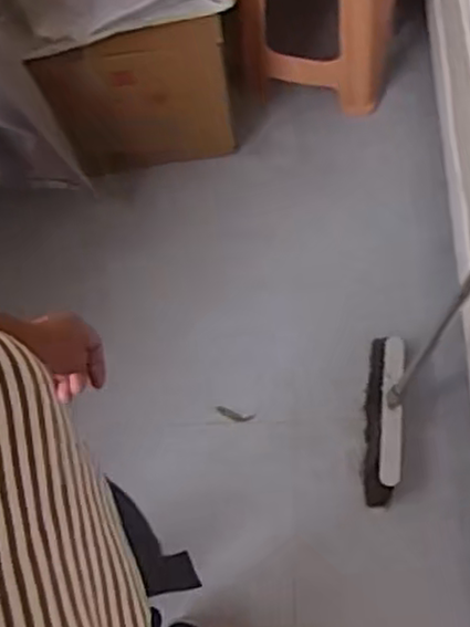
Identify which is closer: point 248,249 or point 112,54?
point 112,54

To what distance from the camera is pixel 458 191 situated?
142.7 centimetres

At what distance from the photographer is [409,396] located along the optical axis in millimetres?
1409

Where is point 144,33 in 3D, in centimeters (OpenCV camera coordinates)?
(-17.5, -54.6, 142.5)

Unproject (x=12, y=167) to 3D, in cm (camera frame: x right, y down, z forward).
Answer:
(-46.1, -31.2, 160.6)

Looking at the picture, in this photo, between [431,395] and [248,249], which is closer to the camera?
[431,395]

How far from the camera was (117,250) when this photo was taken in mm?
1594

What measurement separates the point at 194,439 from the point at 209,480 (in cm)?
8.4

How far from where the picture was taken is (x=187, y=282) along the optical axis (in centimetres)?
159.1

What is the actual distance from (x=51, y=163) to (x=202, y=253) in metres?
0.37

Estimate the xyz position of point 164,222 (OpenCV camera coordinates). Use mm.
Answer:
(-151, -203, 1642)

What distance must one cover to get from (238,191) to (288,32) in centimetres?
38.0

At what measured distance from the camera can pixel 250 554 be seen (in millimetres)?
1325

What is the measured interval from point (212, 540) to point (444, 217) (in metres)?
0.81

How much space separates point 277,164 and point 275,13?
350 mm

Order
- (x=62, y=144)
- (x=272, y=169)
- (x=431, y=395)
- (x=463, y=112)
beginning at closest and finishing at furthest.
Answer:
(x=463, y=112)
(x=431, y=395)
(x=62, y=144)
(x=272, y=169)

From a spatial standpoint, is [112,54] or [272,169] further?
[272,169]

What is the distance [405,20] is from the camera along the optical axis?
163.6 cm

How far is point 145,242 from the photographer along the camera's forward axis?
161.4 centimetres

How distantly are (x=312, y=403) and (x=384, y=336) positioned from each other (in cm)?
20.2

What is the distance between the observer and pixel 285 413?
1.46m

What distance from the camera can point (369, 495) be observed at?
1.36 m

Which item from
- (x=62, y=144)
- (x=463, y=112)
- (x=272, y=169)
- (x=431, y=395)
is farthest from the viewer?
(x=272, y=169)
